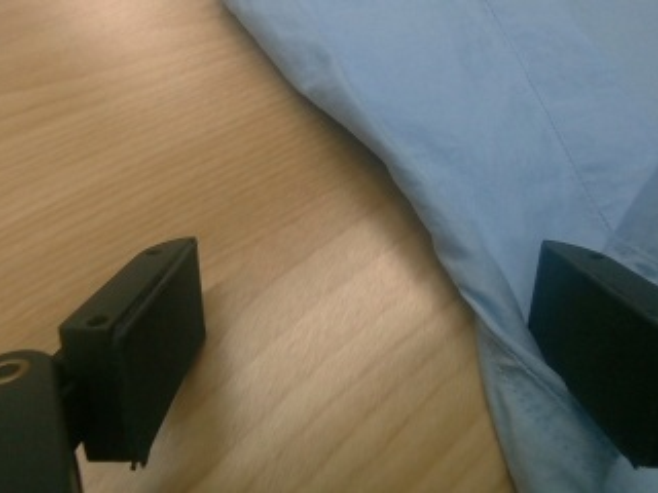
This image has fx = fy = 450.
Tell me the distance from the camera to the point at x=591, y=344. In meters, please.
0.077 meters.
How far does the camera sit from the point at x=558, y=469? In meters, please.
0.078 meters.
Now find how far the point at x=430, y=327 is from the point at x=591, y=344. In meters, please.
0.035 meters.
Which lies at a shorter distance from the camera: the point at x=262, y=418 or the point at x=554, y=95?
The point at x=262, y=418.
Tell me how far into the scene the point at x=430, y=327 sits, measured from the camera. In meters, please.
0.105 meters.
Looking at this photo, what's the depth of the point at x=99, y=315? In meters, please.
0.063 meters.
